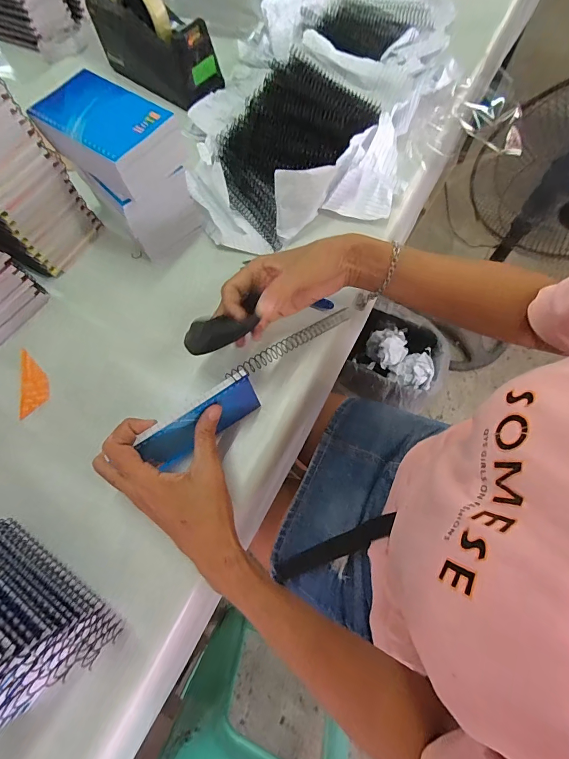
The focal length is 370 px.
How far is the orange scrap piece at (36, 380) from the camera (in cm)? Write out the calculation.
Opposite edges: (24, 350), (22, 420)
Actual size: about 7.9 cm
Apparent size = sqrt((24 - 22)^2 + (420 - 350)^2) = 70 px
Distance = focal length * actual size / apparent size = 370 * 7.9 / 70 = 41.8 cm
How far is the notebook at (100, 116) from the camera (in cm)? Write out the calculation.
Opposite edges: (27, 110), (172, 118)
Actual size: about 14.1 cm
Apparent size = sqrt((172 - 27)^2 + (118 - 110)^2) = 145 px
Distance = focal length * actual size / apparent size = 370 * 14.1 / 145 = 36.0 cm
